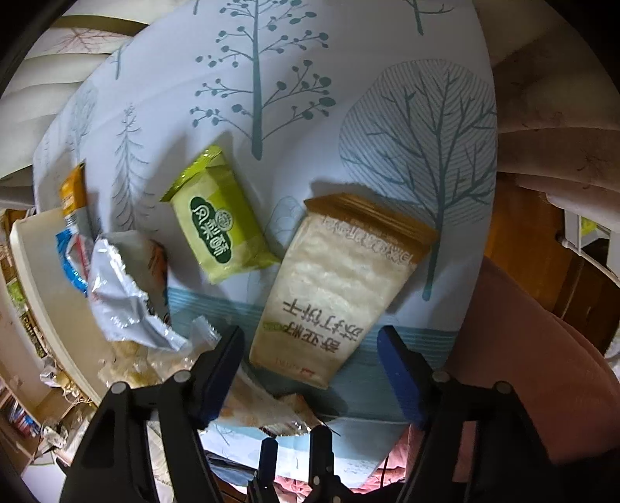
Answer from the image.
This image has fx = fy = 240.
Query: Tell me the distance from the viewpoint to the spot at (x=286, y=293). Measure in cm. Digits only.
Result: 12.2
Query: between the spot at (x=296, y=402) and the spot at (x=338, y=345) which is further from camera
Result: spot at (x=296, y=402)
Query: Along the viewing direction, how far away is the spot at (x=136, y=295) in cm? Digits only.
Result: 10.1
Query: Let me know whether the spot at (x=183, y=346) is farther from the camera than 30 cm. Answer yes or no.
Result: No.
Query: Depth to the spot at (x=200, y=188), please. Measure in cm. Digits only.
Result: 10.9
